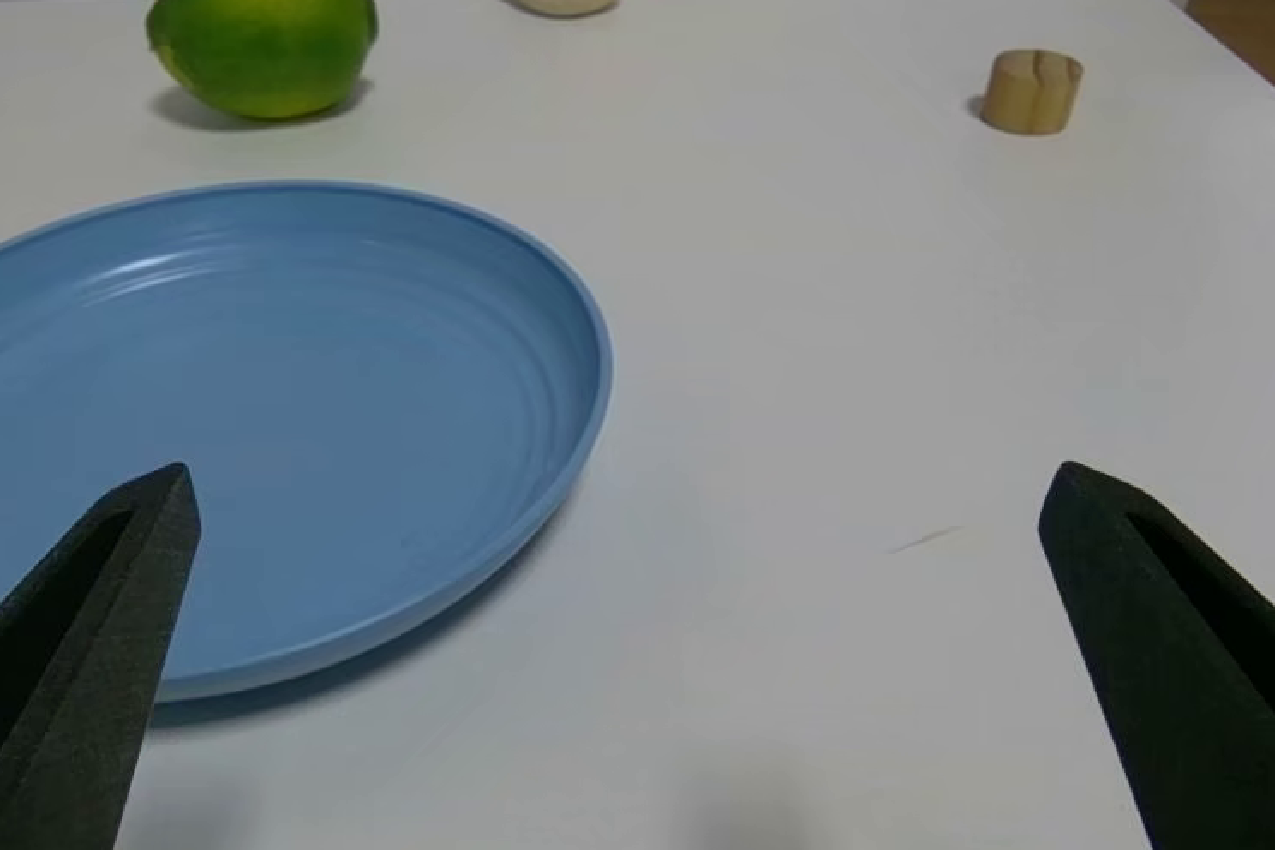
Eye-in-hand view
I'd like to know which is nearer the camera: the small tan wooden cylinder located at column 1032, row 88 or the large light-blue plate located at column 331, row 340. the large light-blue plate
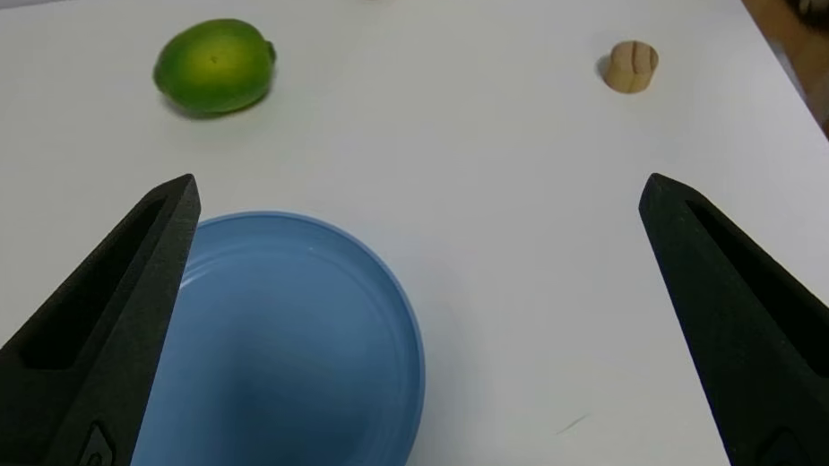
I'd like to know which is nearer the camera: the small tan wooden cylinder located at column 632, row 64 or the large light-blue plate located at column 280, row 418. the large light-blue plate
